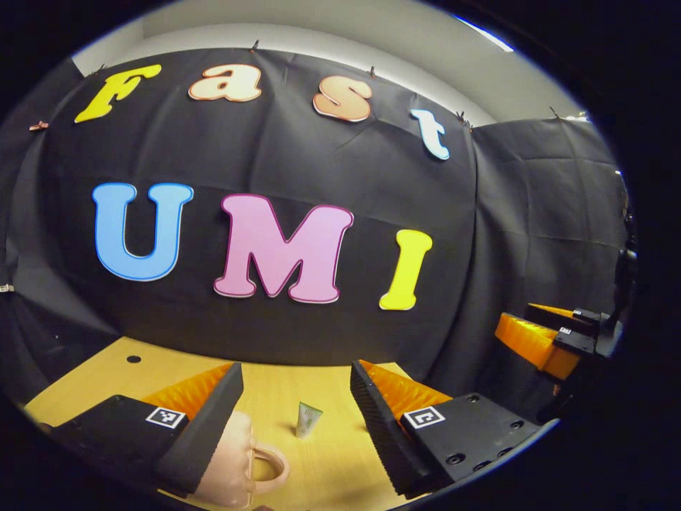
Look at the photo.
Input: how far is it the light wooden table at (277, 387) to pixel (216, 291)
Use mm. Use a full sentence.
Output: The segment joining the light wooden table at (277, 387) and pixel (216, 291) has a length of 365 millimetres.
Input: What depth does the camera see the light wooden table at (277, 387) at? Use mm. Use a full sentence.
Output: The camera's distance to the light wooden table at (277, 387) comes out to 549 millimetres.
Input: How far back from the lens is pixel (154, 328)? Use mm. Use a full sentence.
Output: Seen from the camera, pixel (154, 328) lies at a depth of 520 millimetres.
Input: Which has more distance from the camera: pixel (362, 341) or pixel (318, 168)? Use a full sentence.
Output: Depth comparison of pixel (318, 168) and pixel (362, 341): the farther is pixel (362, 341).
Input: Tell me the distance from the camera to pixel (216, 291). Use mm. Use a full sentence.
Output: From where the picture was taken, pixel (216, 291) is about 550 millimetres away.
